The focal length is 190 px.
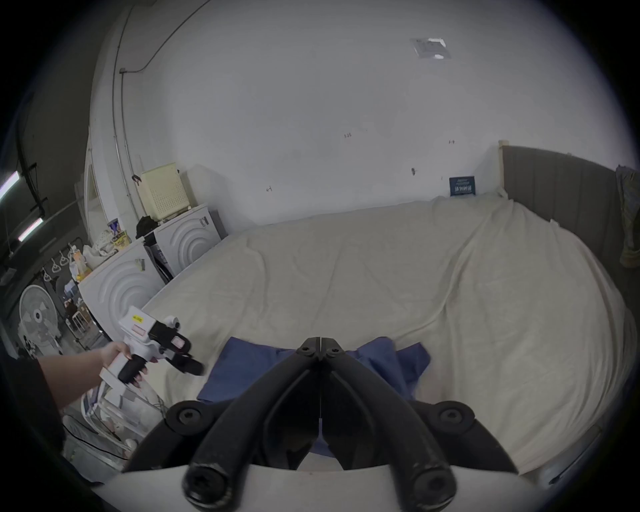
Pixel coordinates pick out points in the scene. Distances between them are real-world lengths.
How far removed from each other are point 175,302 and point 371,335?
81.3 cm

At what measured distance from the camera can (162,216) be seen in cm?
119.2

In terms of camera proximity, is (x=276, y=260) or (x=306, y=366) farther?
(x=276, y=260)

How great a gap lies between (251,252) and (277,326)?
567 millimetres

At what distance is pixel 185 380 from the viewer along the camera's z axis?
0.316 meters

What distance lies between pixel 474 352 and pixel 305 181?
122.8cm

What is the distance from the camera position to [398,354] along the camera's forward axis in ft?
0.923

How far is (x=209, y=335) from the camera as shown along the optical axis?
1.463ft

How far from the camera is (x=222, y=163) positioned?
4.244ft

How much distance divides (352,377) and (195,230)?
1.594 m

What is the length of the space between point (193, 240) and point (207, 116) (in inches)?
41.20

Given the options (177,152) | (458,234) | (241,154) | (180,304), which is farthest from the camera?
(177,152)

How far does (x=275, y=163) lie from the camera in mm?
1184

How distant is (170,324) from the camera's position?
0.314 m

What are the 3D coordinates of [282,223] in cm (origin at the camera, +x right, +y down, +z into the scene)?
(-24.8, -21.9, 123.7)

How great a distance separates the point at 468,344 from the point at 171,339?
52.9 cm

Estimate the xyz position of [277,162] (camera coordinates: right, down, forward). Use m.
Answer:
(-0.288, -0.641, 1.179)

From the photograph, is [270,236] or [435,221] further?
[270,236]

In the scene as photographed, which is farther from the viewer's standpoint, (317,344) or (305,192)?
(305,192)

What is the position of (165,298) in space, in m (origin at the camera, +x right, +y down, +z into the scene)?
(-0.781, 0.213, 0.733)

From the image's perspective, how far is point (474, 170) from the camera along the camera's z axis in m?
0.809

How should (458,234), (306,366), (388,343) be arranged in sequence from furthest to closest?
(458,234), (388,343), (306,366)

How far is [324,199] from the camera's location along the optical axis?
121.8 cm
